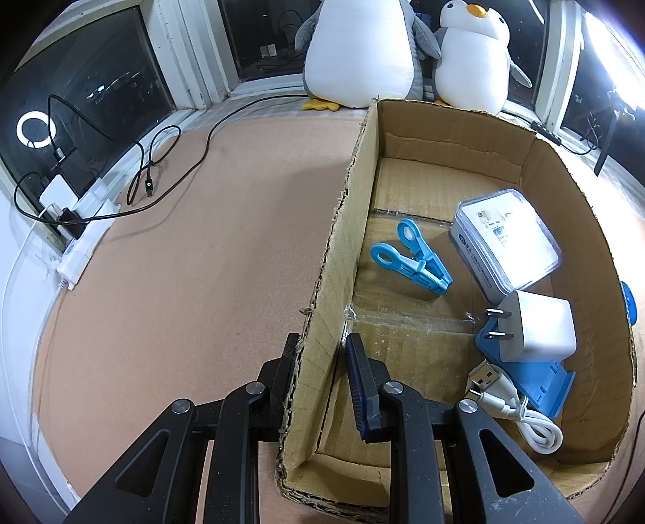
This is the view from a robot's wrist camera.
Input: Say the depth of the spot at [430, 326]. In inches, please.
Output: 5.1 in.
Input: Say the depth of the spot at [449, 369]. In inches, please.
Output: 4.6 in.
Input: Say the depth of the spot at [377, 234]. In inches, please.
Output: 6.6 in.
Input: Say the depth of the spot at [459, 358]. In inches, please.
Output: 4.6 in.
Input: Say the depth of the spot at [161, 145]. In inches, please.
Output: 13.1 in.
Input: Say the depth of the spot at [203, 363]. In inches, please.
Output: 5.5 in.
